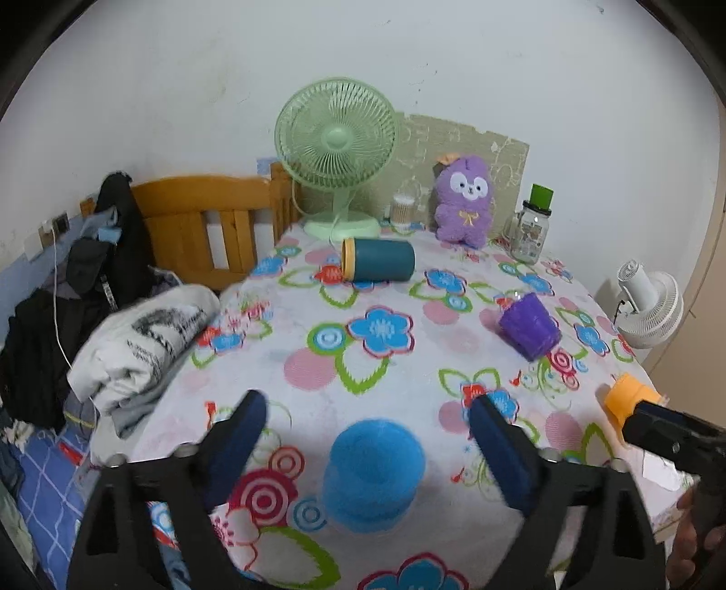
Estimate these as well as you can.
sensor-to-point at <404, 90> distance:
19.1 in.
line length the point at <164, 250> to the point at <150, 186>:
8.8 in.
the point at <404, 90> to the point at <269, 362> dist:
25.0 in.
viewer distance to the point at <435, 352>:
12.6 in.
the point at <298, 302> to the point at <302, 251> straight line:
6.5 in.
camera range to the point at <164, 250>:
28.7 in.
